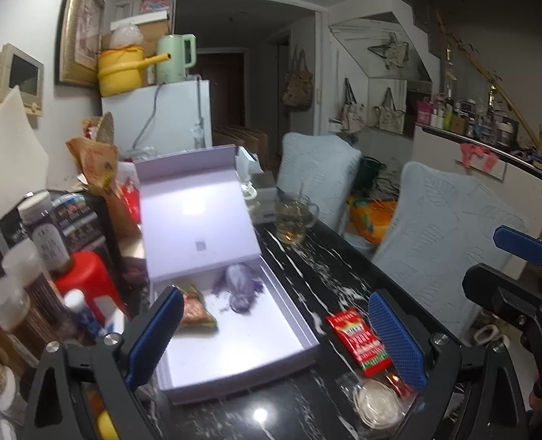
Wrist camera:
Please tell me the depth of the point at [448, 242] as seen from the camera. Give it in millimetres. About 525mm
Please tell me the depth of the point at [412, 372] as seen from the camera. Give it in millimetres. About 59mm
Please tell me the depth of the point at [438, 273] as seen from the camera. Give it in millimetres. About 535mm
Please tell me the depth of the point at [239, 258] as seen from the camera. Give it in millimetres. About 444mm
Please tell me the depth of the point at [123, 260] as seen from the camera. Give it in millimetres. About 423mm
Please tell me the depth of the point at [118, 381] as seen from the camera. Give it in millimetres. About 47mm
